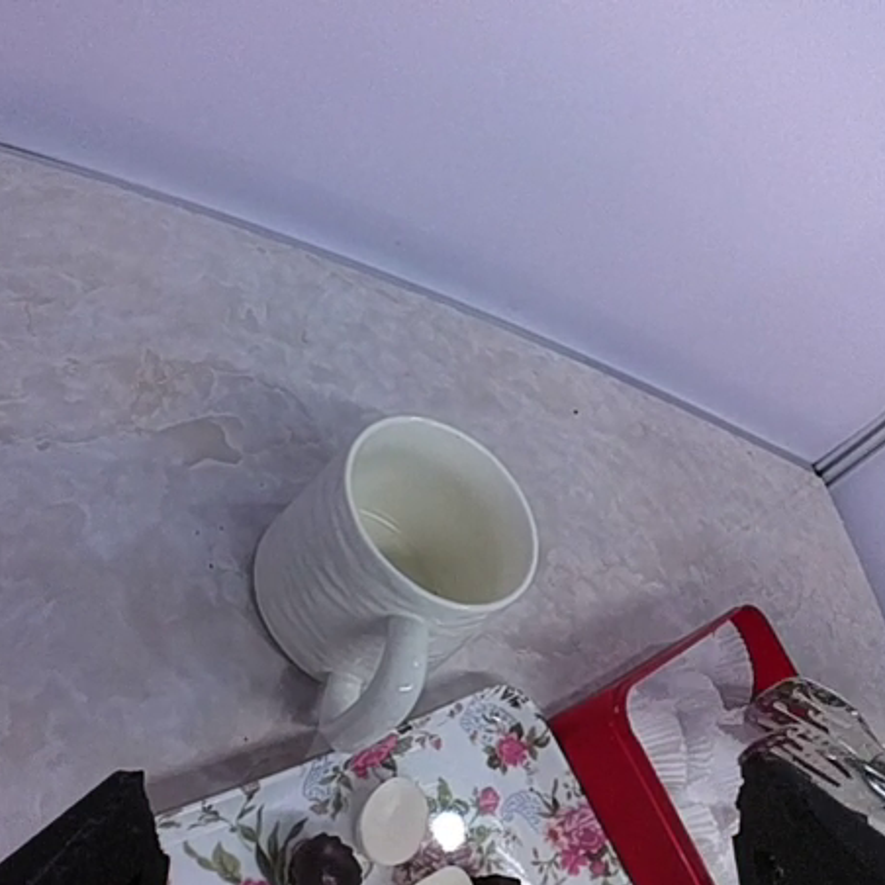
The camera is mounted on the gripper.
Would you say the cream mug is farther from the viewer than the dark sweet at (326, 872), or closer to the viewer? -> Farther.
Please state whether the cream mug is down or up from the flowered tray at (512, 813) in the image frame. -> Up.
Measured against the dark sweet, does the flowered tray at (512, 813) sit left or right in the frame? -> Right.
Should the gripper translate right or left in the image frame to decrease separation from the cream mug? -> Left.
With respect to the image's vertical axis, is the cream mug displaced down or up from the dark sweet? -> Up.
